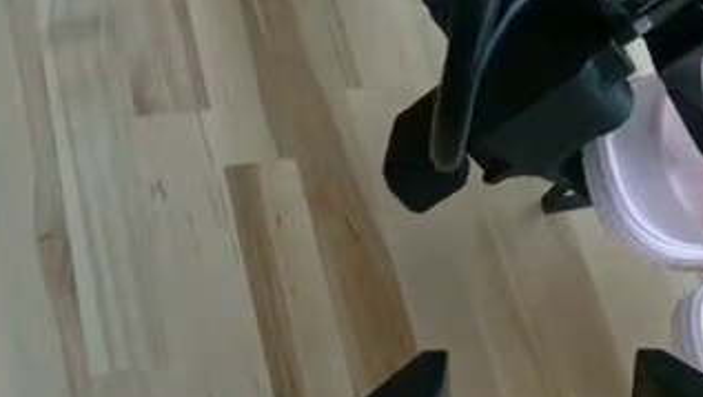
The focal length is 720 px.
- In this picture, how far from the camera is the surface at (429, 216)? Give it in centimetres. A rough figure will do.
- About 47 centimetres.
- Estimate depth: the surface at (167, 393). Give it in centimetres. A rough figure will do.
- About 40 centimetres.
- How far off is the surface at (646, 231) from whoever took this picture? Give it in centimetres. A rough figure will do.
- About 29 centimetres.
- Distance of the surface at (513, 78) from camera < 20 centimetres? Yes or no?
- No.
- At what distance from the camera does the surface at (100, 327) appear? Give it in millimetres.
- About 410 millimetres.
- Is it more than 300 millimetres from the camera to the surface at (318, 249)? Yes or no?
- Yes.
